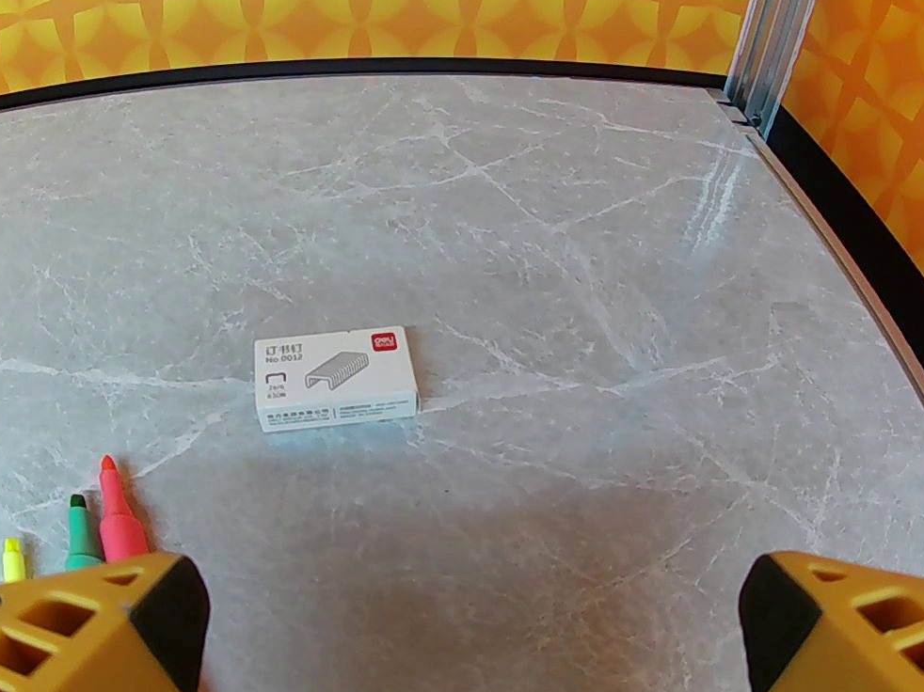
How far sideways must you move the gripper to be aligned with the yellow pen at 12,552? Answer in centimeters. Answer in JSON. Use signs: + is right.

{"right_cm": -14.9}

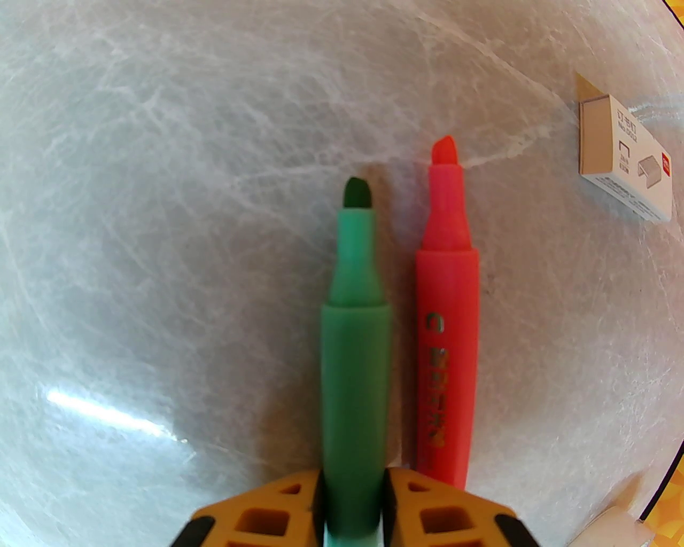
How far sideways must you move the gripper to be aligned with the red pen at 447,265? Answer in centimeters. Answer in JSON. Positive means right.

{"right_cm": 1.9}

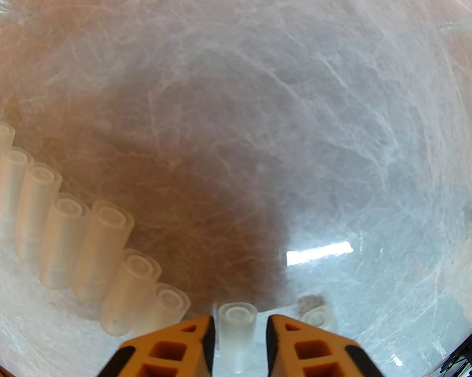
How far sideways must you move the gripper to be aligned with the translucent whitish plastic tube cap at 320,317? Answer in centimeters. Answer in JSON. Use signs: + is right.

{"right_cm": 4.6}

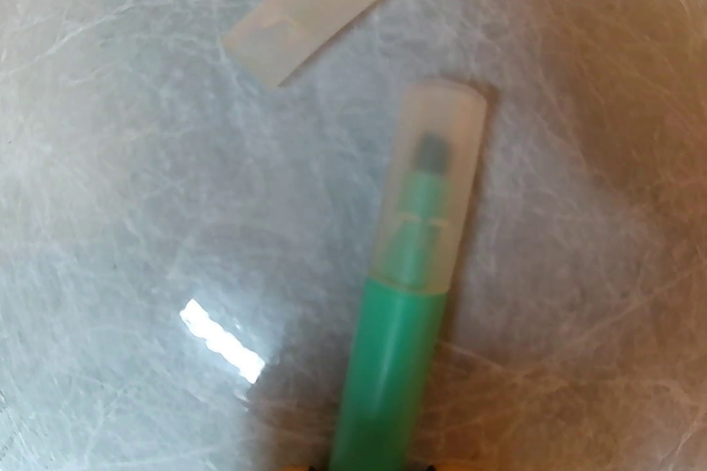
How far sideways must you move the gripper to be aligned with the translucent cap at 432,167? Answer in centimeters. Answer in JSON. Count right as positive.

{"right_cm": 1.1}

